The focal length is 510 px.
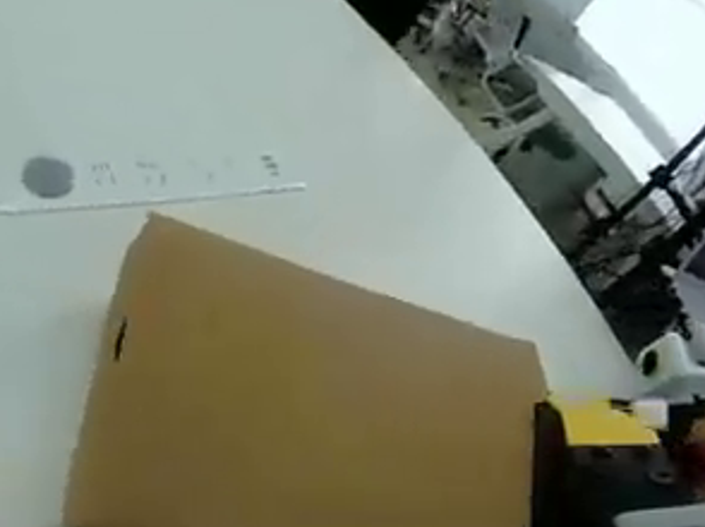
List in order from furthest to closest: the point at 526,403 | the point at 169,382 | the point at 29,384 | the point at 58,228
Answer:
1. the point at 526,403
2. the point at 58,228
3. the point at 29,384
4. the point at 169,382

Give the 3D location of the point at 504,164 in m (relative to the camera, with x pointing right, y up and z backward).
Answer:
(0.859, 0.518, -2.689)

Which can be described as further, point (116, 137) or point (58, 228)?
point (116, 137)

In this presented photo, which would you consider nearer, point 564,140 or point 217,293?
point 217,293

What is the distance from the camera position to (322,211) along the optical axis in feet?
1.556

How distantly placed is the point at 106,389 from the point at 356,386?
0.123m

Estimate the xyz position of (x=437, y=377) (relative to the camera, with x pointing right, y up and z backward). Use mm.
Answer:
(51, -67, -291)

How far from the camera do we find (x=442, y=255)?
0.556 metres

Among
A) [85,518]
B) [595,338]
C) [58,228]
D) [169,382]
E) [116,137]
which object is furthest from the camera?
[595,338]

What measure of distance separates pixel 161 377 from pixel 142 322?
2.6cm

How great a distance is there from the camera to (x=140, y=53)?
45.3 cm

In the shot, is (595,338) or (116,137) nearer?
(116,137)

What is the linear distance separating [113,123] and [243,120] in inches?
5.66

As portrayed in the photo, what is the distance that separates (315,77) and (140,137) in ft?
1.035

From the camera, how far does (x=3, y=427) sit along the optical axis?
0.209 metres

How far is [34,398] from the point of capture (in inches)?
9.00

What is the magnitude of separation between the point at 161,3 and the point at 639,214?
5.855 ft

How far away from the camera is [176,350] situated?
20.3cm

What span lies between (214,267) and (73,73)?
0.285m

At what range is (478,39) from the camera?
376.9 centimetres

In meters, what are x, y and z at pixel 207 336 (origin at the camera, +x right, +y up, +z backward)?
(-0.063, -0.033, -0.216)

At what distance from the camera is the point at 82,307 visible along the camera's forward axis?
27.7 cm

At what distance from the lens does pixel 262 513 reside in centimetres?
18.5
